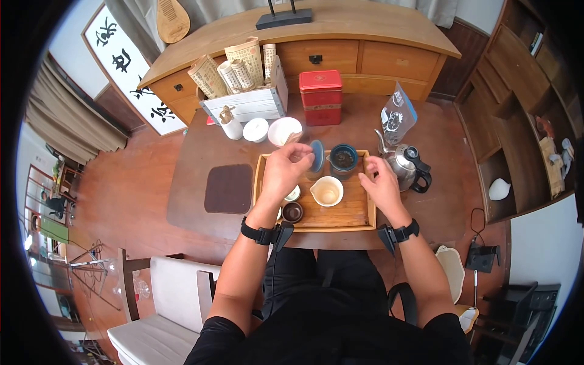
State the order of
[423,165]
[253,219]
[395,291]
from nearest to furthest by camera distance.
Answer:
[253,219], [423,165], [395,291]

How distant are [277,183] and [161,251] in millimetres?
1530

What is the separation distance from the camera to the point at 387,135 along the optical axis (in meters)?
0.593

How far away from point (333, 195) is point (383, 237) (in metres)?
0.196

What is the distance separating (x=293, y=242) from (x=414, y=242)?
373 mm

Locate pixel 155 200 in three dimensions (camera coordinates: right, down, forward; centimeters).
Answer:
(-141.2, 18.8, 136.6)

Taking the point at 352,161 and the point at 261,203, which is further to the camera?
the point at 352,161

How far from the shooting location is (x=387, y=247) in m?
0.407

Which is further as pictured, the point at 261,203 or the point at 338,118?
the point at 338,118

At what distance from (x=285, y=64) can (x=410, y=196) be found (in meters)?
0.730

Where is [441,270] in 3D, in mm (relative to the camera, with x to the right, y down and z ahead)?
(296, 194, 290)

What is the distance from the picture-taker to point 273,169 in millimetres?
355

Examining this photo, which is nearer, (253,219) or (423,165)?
(253,219)

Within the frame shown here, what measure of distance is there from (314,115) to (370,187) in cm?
33.4

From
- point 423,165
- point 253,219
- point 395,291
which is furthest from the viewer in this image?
point 395,291

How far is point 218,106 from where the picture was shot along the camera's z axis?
59.0cm

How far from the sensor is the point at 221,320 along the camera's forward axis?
8.94 inches

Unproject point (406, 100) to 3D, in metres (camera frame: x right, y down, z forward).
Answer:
(0.299, -0.232, 0.454)

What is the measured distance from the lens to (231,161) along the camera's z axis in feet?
2.136

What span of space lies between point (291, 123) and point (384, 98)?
37.4 cm

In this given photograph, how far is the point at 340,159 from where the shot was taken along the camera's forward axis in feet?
1.668

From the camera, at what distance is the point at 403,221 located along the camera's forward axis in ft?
1.198

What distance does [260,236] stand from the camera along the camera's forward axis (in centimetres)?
34.2
